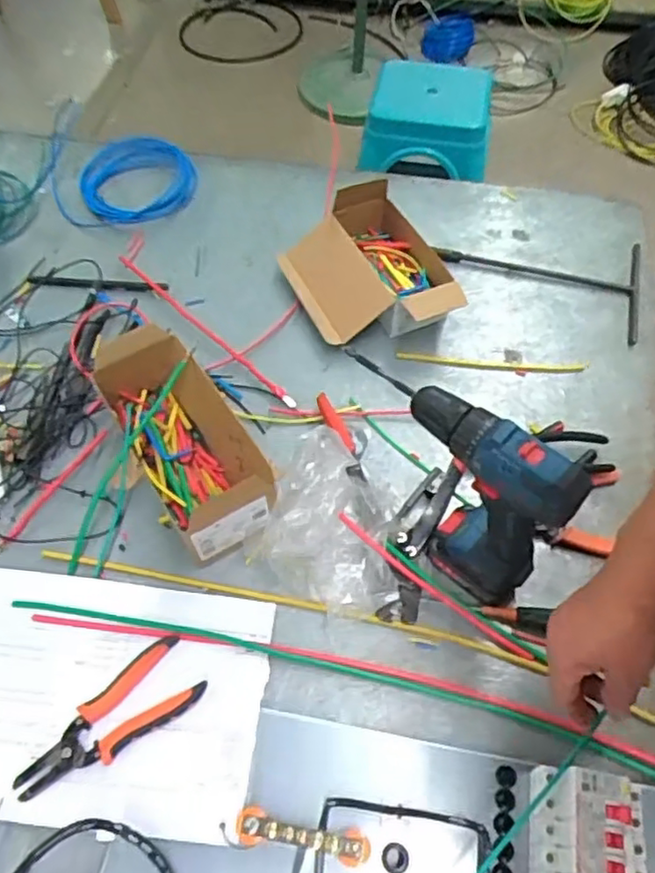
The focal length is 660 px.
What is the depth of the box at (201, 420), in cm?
70.0
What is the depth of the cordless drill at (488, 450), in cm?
62.0
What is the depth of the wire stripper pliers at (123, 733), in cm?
58.3
